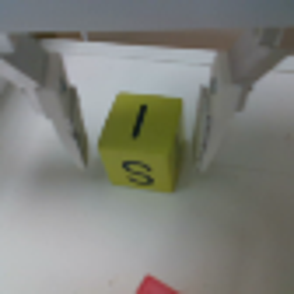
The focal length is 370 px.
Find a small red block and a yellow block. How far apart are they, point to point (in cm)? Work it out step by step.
Small red block: pixel (152, 285), depth ≈ 13.0 cm
Yellow block: pixel (141, 141), depth ≈ 16.6 cm
Gap across the image ≈ 5.1 cm
Depth gap = 16.6 - 13.0 = 3.6 cm
Total distance = √(gap across the image² + depth gap²) = √(5.1² + 3.6²) = 6.2 cm
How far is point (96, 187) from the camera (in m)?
0.197
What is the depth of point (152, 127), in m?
0.169
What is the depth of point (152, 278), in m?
0.132
